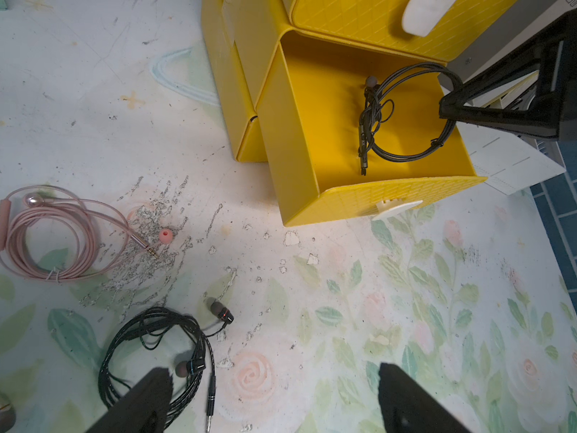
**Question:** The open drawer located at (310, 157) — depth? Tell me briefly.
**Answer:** It's roughly 15.7 cm from the lens.

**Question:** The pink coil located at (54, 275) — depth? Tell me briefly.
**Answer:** It's roughly 18.0 cm from the lens.

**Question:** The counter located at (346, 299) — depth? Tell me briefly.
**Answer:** It's roughly 29.0 cm from the lens.

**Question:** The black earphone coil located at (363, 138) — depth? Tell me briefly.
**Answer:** It's roughly 23.9 cm from the lens.

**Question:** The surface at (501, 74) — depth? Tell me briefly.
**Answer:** It's roughly 17.6 cm from the lens.

